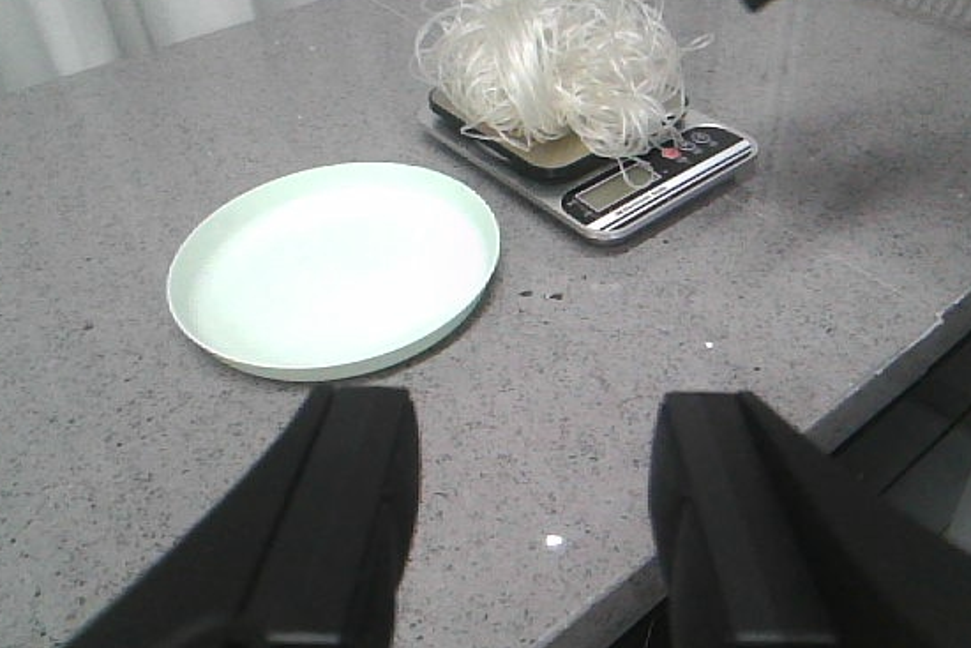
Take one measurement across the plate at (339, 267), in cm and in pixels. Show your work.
Real size ≈ 17.9 cm
Edge pixels: (172, 312), (498, 231)
Size in the image = √((498 - 172)² + (312 - 231)²) = 336 px
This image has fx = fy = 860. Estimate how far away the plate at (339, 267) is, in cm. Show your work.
Distance from the camera = focal length · real size / size in the image = 860 · 17.9 / 336 = 45.8 cm
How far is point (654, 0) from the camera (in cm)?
80.8
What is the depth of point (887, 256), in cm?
49.8
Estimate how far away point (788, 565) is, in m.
0.084
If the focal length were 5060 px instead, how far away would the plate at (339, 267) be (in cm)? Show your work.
Distance from the camera = focal length · real size / size in the image = 5060 · 17.9 / 336 = 269.6 cm
